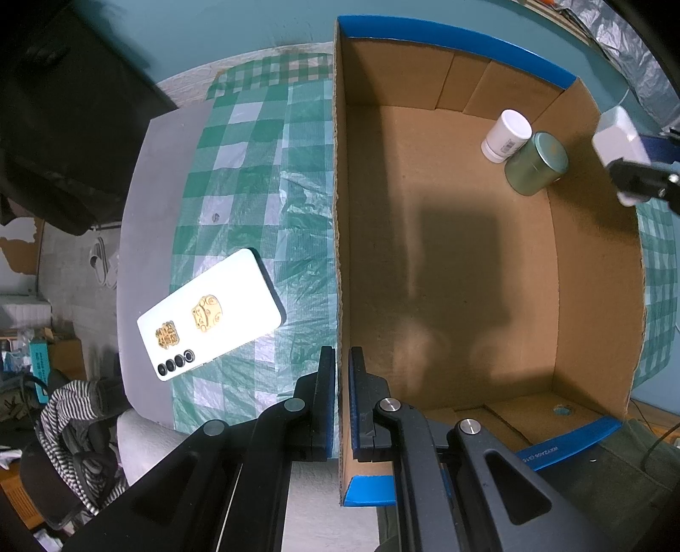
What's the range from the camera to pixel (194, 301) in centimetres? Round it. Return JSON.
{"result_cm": 21}

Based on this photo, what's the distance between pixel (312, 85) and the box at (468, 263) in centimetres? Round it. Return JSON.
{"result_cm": 24}

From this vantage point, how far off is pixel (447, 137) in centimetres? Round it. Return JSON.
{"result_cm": 21}

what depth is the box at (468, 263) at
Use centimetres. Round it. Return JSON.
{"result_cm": 20}

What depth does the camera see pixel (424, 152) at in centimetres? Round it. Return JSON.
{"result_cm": 21}

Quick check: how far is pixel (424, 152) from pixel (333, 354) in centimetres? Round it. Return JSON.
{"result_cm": 20}

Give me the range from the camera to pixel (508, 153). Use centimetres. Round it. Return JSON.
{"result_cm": 18}

